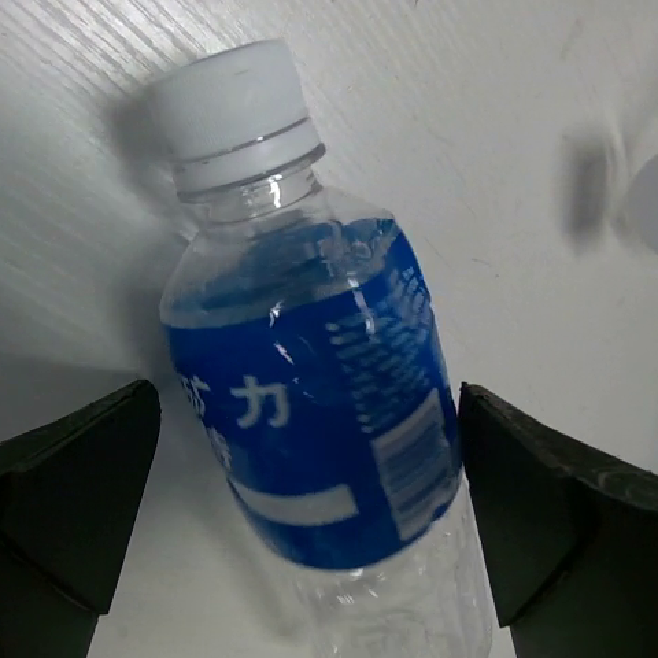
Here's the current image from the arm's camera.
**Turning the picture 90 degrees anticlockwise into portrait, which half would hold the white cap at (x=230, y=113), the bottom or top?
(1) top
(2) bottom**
2

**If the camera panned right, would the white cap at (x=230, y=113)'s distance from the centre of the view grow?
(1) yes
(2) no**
1

